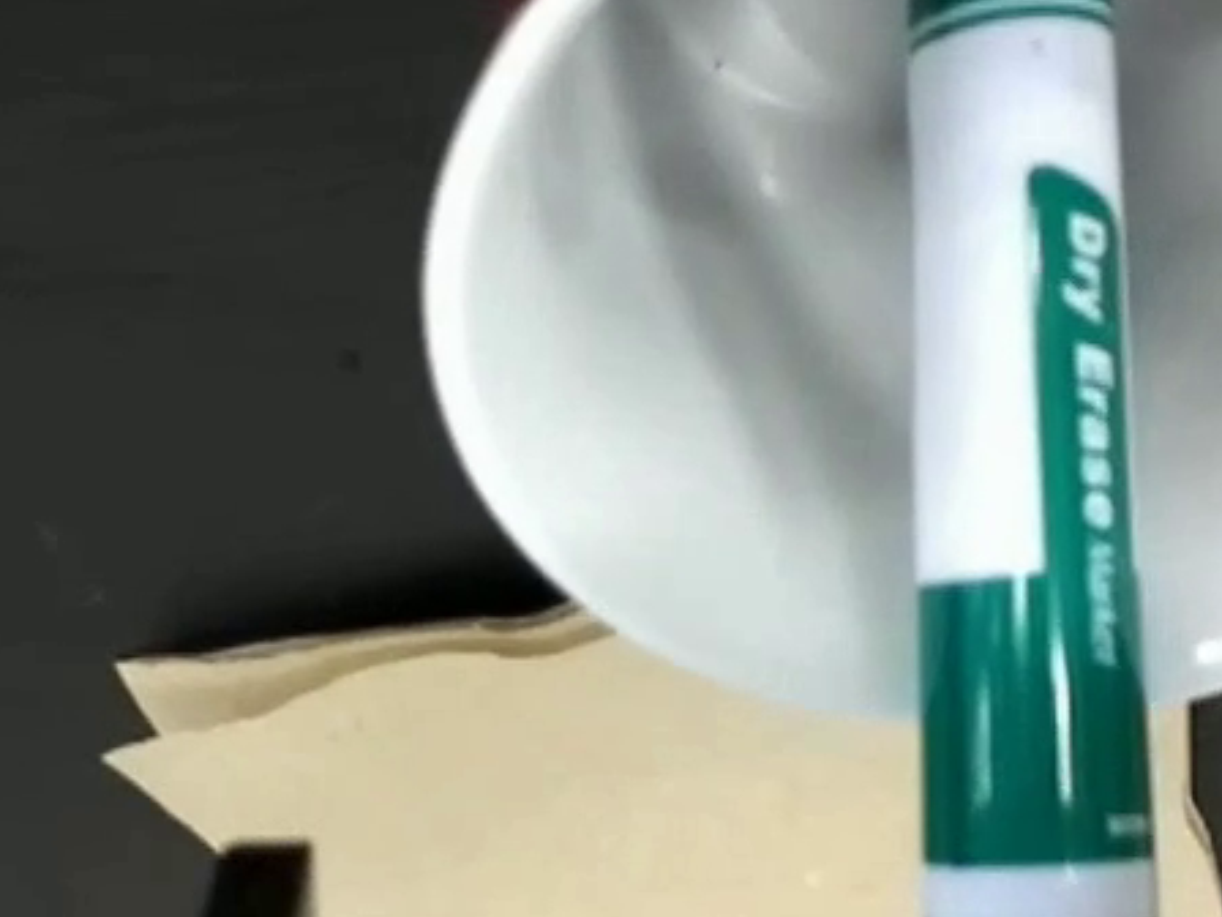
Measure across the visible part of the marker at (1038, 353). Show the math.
Physical size: about 1.5 cm
Endpoints: (915, 356), (1125, 351)
Apparent size = sqrt((1125 - 915)^2 + (356 - 351)^2) = 210 px
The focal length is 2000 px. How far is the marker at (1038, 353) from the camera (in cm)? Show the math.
Depth = focal length * physical size / apparent size = 2000 * 1.5 / 210 = 14.3 cm
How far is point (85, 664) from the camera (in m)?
0.318
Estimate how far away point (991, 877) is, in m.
0.150
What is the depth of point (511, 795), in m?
0.324
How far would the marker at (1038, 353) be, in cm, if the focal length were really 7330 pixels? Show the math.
Depth = focal length * physical size / apparent size = 7330 * 1.5 / 210 = 52.4 cm
